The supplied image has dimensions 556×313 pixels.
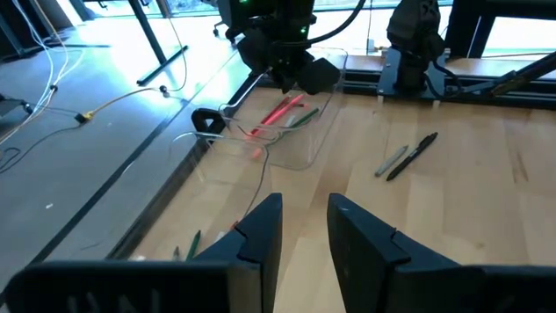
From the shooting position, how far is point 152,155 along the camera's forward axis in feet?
6.711

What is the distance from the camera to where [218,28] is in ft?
11.559

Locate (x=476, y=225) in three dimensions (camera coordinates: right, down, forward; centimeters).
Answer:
(27.2, 9.5, 38.3)

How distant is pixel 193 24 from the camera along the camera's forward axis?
12.424 ft

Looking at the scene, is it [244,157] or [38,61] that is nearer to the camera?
[244,157]

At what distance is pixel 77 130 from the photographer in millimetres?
2458

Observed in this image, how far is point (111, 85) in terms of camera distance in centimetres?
295.8

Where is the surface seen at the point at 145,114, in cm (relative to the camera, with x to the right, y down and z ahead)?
(-114.5, -36.0, 245.6)

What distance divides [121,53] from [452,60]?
12.754 ft

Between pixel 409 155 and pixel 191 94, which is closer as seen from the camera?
pixel 409 155

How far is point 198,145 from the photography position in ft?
1.935

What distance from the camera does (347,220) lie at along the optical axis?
3.17 inches

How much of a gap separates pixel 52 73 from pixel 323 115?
4.148m

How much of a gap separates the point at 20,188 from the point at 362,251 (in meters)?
2.724

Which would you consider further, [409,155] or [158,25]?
[158,25]

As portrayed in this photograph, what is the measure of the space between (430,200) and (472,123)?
0.205 m

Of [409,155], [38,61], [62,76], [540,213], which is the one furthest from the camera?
[38,61]

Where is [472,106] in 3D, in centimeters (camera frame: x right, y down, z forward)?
(38.0, -9.7, 55.0)

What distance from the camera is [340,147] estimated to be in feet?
1.754

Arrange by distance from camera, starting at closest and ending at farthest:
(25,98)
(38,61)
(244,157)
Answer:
(244,157)
(25,98)
(38,61)

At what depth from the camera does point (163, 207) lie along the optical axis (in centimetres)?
50.0

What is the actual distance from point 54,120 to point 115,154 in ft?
3.469

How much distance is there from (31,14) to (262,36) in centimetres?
538.6
